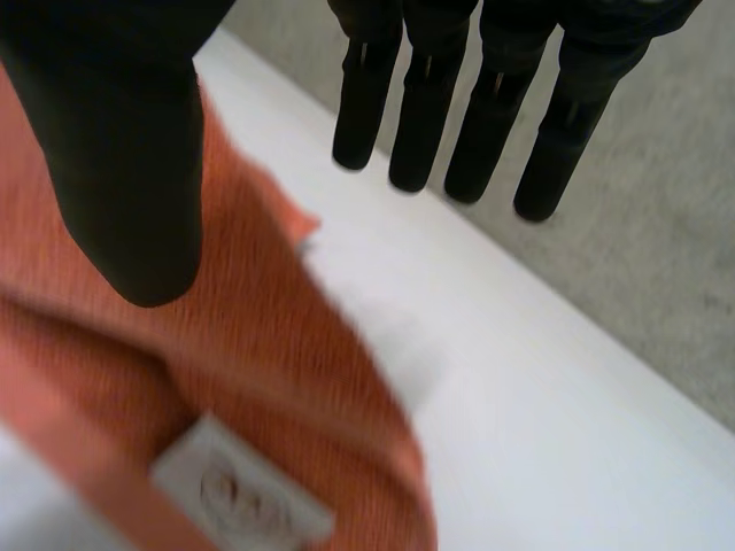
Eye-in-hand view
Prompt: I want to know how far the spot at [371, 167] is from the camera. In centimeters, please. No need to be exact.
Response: 64

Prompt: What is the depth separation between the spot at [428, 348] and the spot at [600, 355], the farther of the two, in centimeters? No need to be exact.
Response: 12

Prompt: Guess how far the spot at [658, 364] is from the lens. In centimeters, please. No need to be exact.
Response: 57

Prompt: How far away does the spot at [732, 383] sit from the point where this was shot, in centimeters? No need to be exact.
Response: 53

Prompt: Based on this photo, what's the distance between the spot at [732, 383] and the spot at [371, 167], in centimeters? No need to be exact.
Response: 52

